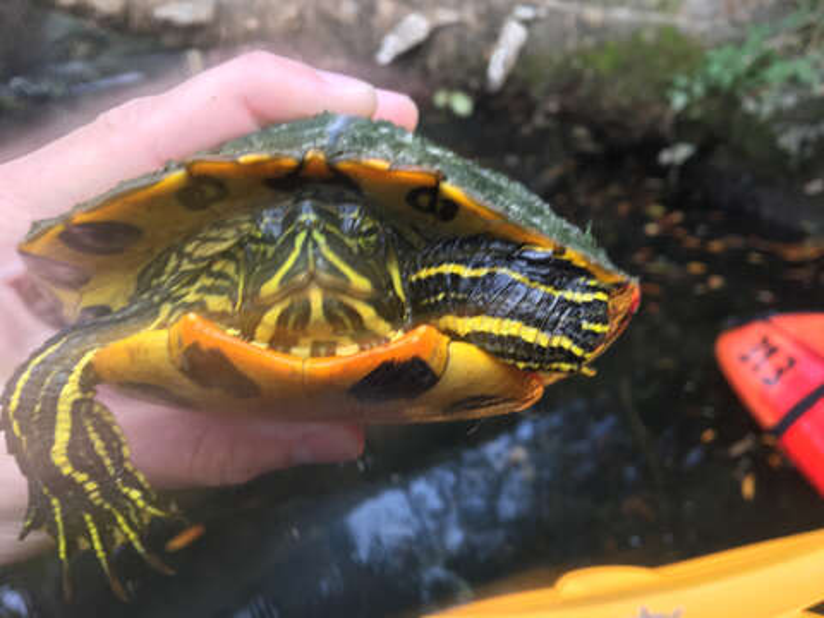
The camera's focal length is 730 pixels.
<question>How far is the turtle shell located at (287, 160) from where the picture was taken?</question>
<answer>approx. 0.154 metres</answer>
